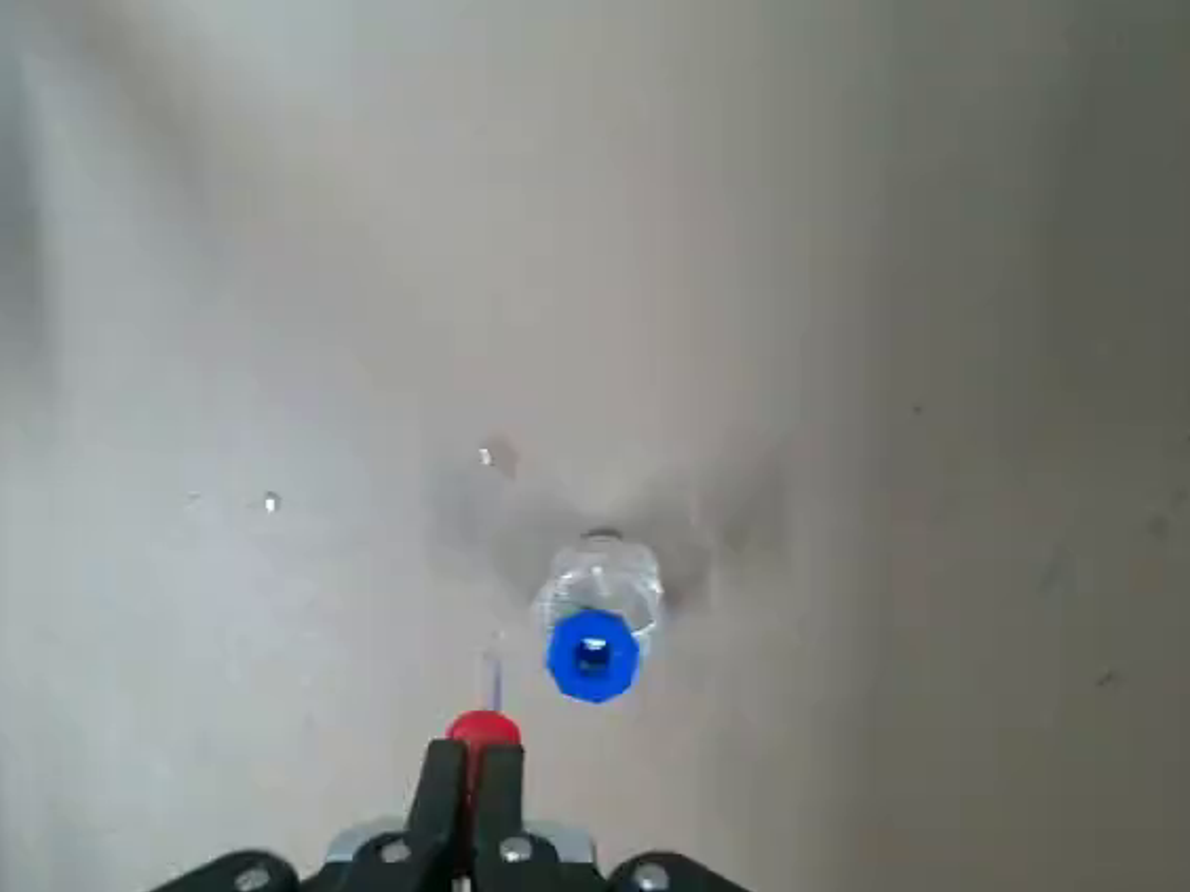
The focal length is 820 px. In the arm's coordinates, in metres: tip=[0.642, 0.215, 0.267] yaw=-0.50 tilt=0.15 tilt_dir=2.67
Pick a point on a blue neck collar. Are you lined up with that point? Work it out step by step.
Blue neck collar: at (587, 654)
Going straight down, the gripper lands at: (580, 557)
Offset right in the picture ≈ 0.007 m
Offset up in the picture ≈ -0.028 m
Picture right, in the arm's axes = (cos(yaw), sin(yaw)) = (cos(-0.50), sin(-0.50)) = (0.878, -0.479)
Picture up, in the arm's axes = (-sin(yaw), cos(yaw)) = (0.479, 0.878)
Move = offset right × picture right + offset up × picture up = 0.007 × (0.878, -0.479) + (-0.028) × (0.479, 0.878) = (-0.007, -0.028) m
Target = tip + move = (0.642, 0.215) + (-0.007, -0.028) = (0.635, 0.187) m
Distance to move = √((-0.007)² + (-0.028)²) = 0.029 m
Lined up (within 0.02 m)? 0.029 ≥ 0.02, so no
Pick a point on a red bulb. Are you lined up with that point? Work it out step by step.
Red bulb: at (480, 726)
Going straight down, the gripper lands at: (580, 557)
Offset right in the picture ≈ 0.000 m
Offset up in the picture ≈ 0.011 m (measured parallel to the ground, though from here the point appears below the landing spot)
Picture right, in the arm's axes = (cos(yaw), sin(yaw)) = (cos(-0.50), sin(-0.50)) = (0.878, -0.479)
Picture up, in the arm's axes = (-sin(yaw), cos(yaw)) = (0.479, 0.878)
Move = offset right × picture right + offset up × picture up = 0.000 × (0.878, -0.479) + 0.011 × (0.479, 0.878) = (0.005, 0.010) m
Target = tip + move = (0.642, 0.215) + (0.005, 0.010) = (0.647, 0.225) m
Distance to move = √(0.005² + 0.010²) = 0.011 m
Lined up (within 0.02 m)? 0.011 < 0.02, so yes
